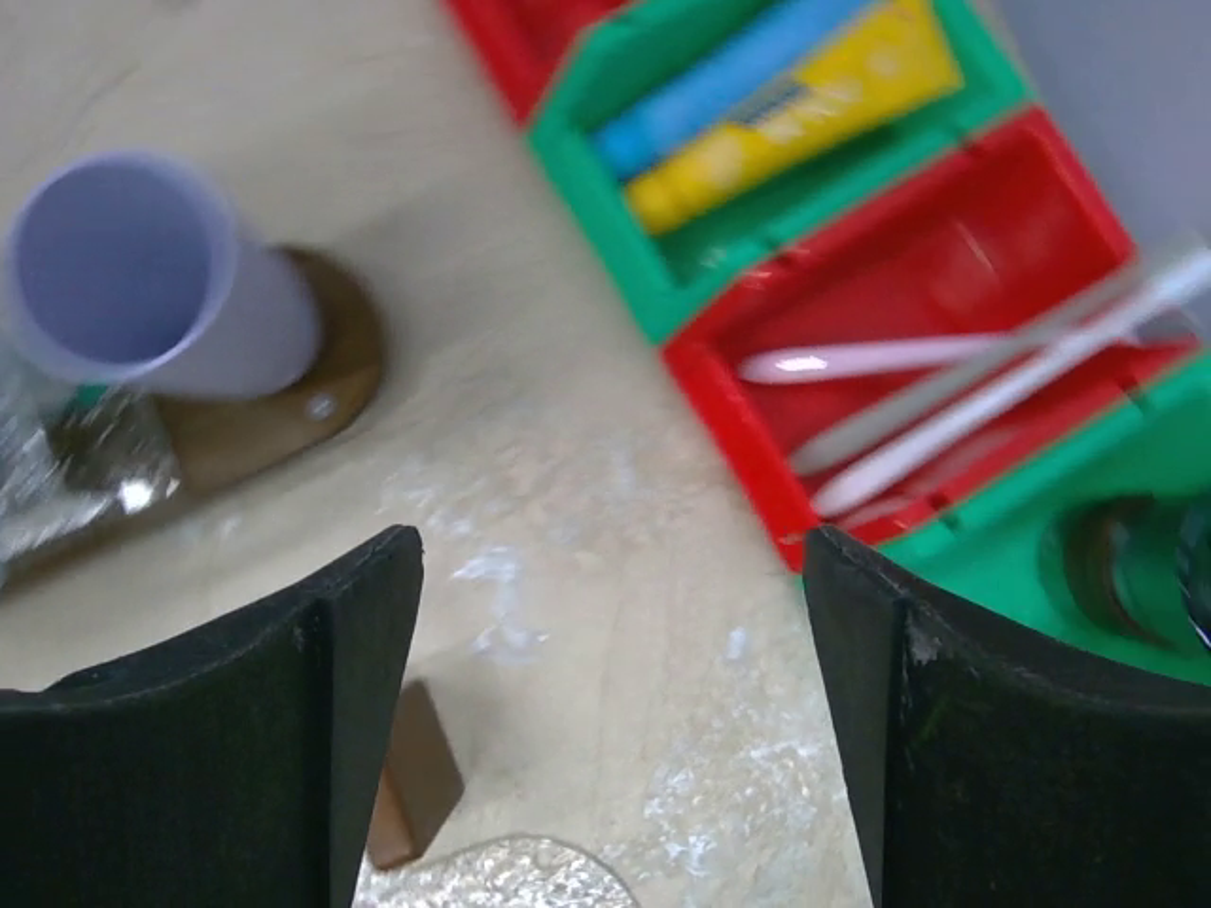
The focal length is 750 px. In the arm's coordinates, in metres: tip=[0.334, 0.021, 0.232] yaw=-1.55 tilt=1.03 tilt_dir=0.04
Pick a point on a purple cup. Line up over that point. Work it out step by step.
Purple cup: at (142, 275)
Spot straight below the gripper: (635, 556)
Error right in the image: about -0.192 m
Error up in the image: about 0.111 m
Image right, in the arm's axes = (cos(yaw), sin(yaw)) = (cos(-1.55), sin(-1.55)) = (0.021, -1.000)
Image up, in the arm's axes = (-sin(yaw), cos(yaw)) = (1.000, 0.021)
Move = error right * image right + error up * image up = -0.192 * (0.021, -1.000) + 0.111 * (1.000, 0.021) = (0.107, 0.194) m
New position = tip + move = (0.334, 0.021) + (0.107, 0.194) = (0.441, 0.215) m
Length of the move = sqrt(0.107^2 + 0.194^2) = 0.222 m
Lined up to begin with (within 0.02 m)? 0.222 >= 0.02, so no
